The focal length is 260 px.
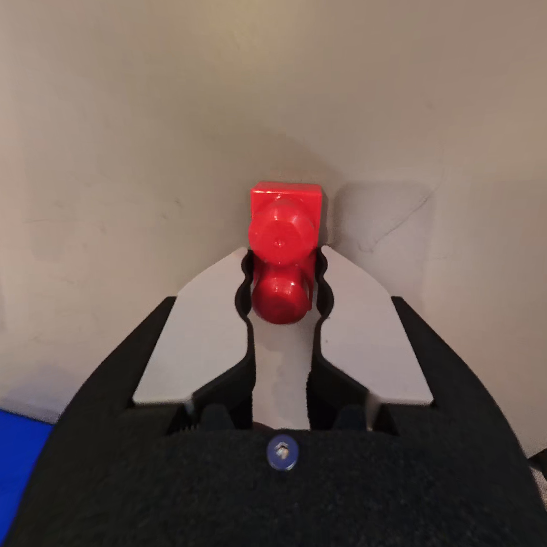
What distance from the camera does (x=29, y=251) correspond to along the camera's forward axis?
17.2cm

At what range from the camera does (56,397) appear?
25.0 cm

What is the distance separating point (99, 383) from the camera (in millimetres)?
68

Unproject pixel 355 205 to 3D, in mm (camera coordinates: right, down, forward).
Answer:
(42, -35, 129)

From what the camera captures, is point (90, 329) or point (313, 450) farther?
point (90, 329)

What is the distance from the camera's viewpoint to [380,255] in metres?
0.141

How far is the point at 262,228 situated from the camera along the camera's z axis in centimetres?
10.2

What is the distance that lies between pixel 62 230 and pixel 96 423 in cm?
14.5

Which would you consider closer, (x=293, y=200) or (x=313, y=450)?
(x=313, y=450)

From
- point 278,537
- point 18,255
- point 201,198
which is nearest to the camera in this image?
point 278,537

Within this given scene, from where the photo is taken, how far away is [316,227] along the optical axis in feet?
0.385

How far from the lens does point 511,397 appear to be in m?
0.177

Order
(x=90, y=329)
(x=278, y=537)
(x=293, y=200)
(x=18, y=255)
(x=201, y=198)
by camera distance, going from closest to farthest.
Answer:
1. (x=278, y=537)
2. (x=293, y=200)
3. (x=201, y=198)
4. (x=18, y=255)
5. (x=90, y=329)

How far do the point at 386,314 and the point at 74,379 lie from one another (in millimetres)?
263

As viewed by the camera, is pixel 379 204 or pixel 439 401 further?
pixel 379 204

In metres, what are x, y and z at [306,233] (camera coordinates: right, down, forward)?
(0.013, -0.016, 0.101)

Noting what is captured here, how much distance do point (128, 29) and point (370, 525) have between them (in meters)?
0.171

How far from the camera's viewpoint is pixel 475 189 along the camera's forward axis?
118mm

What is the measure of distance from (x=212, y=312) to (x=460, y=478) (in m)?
0.072

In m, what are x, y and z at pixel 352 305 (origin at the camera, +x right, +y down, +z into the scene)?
(0.027, 0.011, 0.088)

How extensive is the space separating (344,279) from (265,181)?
0.063 metres

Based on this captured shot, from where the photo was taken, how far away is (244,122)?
0.119 metres

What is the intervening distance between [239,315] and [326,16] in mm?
116
